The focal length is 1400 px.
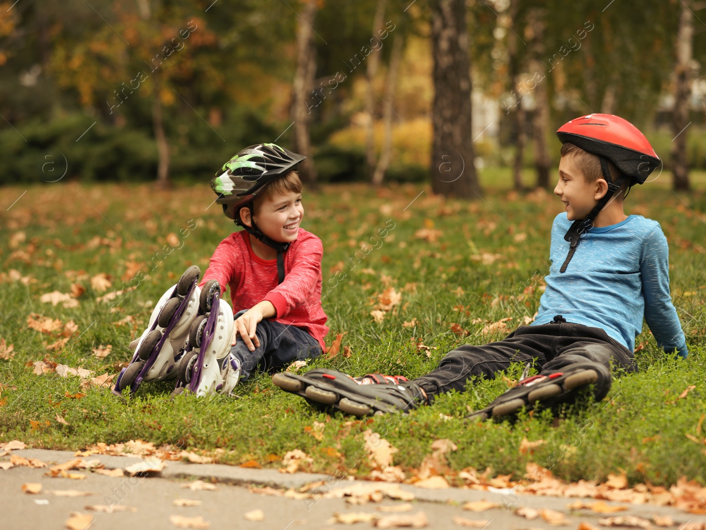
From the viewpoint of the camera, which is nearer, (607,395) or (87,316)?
(607,395)

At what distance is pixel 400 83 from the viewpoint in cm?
7751

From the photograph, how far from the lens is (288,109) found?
71739mm

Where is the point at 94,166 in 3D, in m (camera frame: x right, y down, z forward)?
(-7.46, -2.85, 40.32)

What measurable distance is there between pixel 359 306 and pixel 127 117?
34.7 m

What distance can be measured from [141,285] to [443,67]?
12.4m

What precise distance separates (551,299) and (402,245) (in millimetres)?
7945

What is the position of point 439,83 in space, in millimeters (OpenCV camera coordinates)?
(1439, -3010, 23208)

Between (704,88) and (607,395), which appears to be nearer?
(607,395)

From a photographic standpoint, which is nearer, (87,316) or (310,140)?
(87,316)

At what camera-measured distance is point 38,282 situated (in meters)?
12.0

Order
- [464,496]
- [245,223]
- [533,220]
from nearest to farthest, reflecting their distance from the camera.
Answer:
[464,496] < [245,223] < [533,220]

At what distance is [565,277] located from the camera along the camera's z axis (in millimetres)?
6773

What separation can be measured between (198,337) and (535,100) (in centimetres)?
2700

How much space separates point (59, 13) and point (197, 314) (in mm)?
46885

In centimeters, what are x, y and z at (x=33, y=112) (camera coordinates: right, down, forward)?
(-1297, -620, 5677)

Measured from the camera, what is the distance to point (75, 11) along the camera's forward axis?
5097 centimetres

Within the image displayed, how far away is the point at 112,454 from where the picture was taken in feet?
19.1

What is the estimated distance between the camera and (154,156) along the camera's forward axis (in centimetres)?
4061

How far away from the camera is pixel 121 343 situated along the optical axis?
28.5ft

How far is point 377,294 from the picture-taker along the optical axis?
10251 millimetres

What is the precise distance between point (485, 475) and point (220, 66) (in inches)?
1626

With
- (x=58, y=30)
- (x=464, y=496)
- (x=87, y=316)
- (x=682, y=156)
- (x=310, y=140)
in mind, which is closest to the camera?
(x=464, y=496)
